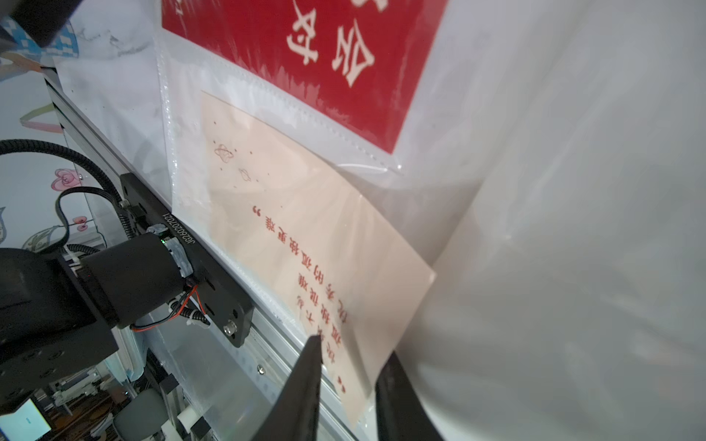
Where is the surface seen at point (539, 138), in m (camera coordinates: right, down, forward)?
(0.048, -0.017, 0.061)

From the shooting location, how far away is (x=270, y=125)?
0.104 meters

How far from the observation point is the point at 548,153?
2.40 inches

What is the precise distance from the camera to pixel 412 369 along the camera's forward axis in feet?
0.366

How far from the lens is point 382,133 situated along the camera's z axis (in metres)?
0.080

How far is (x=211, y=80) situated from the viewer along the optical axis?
0.118 meters

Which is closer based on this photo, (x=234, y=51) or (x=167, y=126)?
(x=234, y=51)

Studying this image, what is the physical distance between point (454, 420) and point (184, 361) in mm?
480

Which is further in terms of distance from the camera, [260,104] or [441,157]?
[260,104]

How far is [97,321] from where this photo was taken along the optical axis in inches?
6.68

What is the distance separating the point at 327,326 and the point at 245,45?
0.117m

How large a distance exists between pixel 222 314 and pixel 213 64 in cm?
19.0

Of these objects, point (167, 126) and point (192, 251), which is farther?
point (192, 251)

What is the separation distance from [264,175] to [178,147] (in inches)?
3.68

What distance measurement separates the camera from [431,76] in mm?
68

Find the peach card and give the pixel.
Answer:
[306, 236]

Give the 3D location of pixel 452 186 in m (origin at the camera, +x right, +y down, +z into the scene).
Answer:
(0.033, -0.007, 0.076)

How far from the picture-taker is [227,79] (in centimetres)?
11.1
